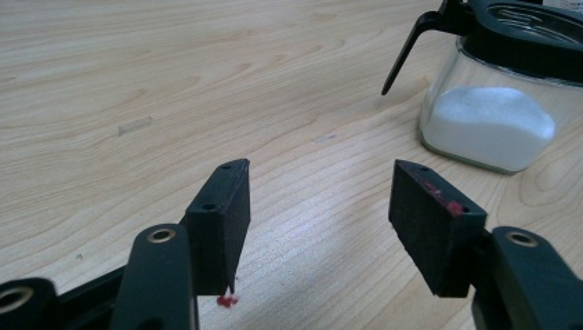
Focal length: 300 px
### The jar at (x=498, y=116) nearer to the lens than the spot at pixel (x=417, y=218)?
no

